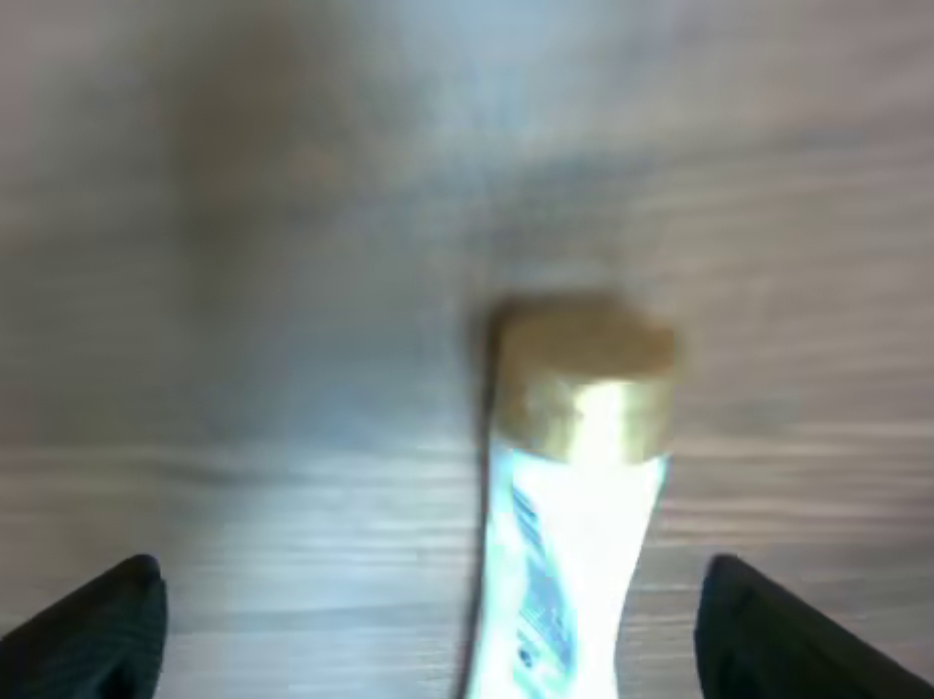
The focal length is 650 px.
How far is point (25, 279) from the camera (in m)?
0.18
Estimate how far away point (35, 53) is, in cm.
15.9
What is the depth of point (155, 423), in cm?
20.3
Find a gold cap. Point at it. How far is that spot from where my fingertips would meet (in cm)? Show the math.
Where the fingertips would meet: at (413, 593), depth ≈ 9.5 cm
Gold cap: at (584, 353), depth ≈ 16.7 cm
Forward = object depth − fingertip depth = 16.7 − 9.5 = 7.2 cm
Right of the fingertips ≈ 4.3 cm
Down from the fingertips ≈ -3.6 cm
Distance = √(forward² + right² + down²) = √(7.2² + 4.3² + (-3.6)²) = 9.1 cm
